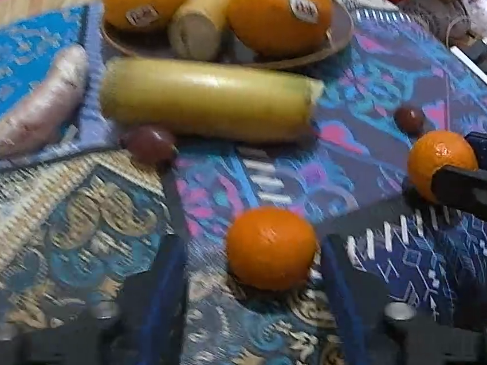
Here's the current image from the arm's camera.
Operator: If a radar at the camera scanned the scene, which of the pale sweet potato or the small orange at (271, 247) would give the longer echo delay?
Robot: the pale sweet potato
Operator: If the arm must stay on the far side of the pale sweet potato from the small orange at (271, 247), which side of the pale sweet potato should it be on, right or left?
Robot: left
Operator: Applying a synthetic depth-of-field filter focused right near the lens, which would lose more detail, the long banana or the small orange at (271, 247)?
Robot: the long banana
Operator: Would shifting the pale sweet potato a little to the left in the picture bring it closer to the long banana there?
Robot: no
Operator: A curtain is raised over the photo from its bottom edge. Which of the long banana or the small orange at (271, 247) gets covered first?
Robot: the small orange
Operator: To slide the brown plate at (327, 51) toward the centre of the photo, which side of it should you push on, right or left?
Robot: right
